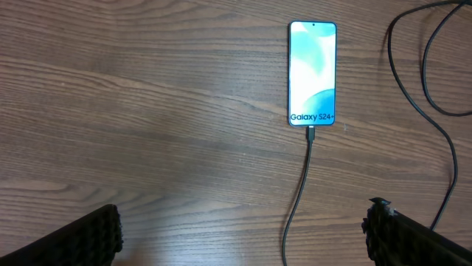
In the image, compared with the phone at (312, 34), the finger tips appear lower.
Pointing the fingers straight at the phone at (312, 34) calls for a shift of 11.5 centimetres right and 4.8 centimetres up.
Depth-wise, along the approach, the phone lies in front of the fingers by 31.9 centimetres.
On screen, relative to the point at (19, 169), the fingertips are lower.
